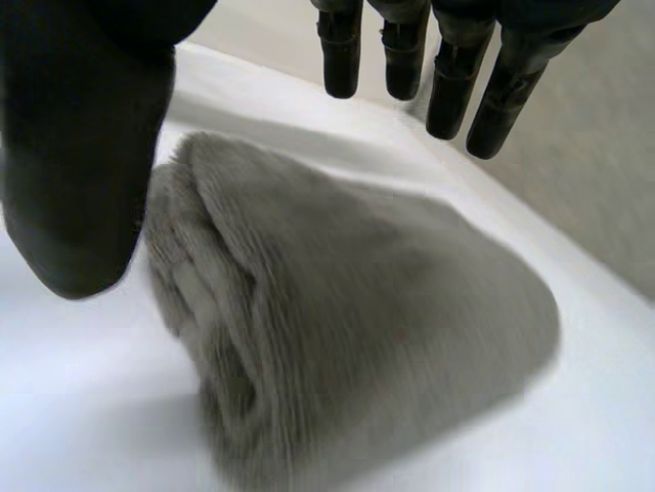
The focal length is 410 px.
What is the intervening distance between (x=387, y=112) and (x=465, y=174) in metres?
0.191

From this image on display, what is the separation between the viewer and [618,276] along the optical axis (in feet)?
2.000

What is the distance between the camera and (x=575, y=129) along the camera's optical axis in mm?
669

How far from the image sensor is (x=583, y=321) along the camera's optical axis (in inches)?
16.66

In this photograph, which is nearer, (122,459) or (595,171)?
(122,459)

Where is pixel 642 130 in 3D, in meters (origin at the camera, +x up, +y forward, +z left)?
(0.167, 0.595, -0.474)

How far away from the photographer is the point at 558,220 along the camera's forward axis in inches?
26.99

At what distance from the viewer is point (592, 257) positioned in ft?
2.093

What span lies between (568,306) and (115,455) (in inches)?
17.56

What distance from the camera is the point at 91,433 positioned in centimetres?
15.6

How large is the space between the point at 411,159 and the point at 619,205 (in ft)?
1.087

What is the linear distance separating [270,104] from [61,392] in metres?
0.448

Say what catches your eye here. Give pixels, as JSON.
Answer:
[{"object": "towel", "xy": [348, 318]}]

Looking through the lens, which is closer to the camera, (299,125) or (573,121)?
(299,125)

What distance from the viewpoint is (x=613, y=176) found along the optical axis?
622 mm

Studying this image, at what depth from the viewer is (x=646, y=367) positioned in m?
0.404

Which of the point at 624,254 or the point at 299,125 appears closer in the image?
the point at 299,125

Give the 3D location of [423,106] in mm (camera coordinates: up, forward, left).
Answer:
(317, 935, -230)
